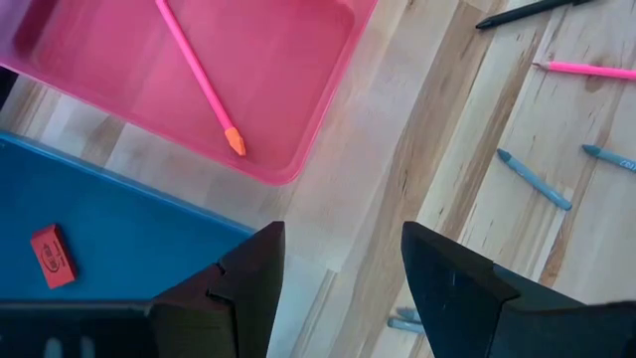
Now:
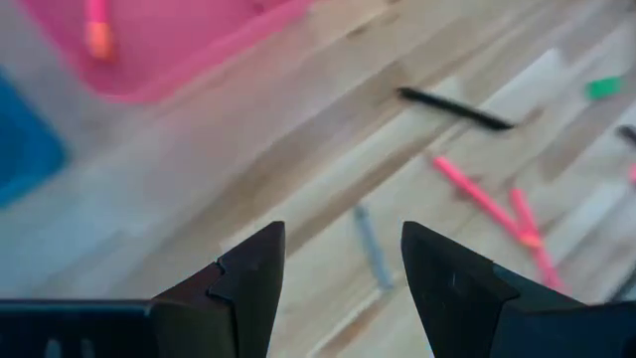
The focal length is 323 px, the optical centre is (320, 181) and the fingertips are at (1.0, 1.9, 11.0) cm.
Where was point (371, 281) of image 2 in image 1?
[548, 209]
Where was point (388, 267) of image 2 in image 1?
[556, 189]
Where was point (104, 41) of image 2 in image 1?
[238, 141]
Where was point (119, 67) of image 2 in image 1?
[256, 153]
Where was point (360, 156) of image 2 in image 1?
[475, 107]
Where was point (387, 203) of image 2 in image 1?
[521, 136]
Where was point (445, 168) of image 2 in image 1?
[562, 69]
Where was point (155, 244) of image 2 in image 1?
[355, 272]
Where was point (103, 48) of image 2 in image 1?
[240, 146]
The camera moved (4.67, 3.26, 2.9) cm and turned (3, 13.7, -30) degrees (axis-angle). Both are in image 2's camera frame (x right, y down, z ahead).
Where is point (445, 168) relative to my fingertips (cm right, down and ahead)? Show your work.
Same point in image 1: (562, 69)
Lens distortion: small, but the parallax is too slight for a reliable depth
Estimated depth ~ 32.7 cm
Right of the camera = (x - centre x) * depth / focal length = (445 - 320) * 32.7 / 323 = 12.7 cm
Down from the camera = (y - centre y) * depth / focal length = (168 - 181) * 32.7 / 323 = -1.3 cm
From the fingertips = (right, down, depth) - fingertips = (12.7, -1.3, 32.7) - (1.0, 1.9, 11.0) = (11.7, -3.2, 21.7) cm
Between the fingers? no
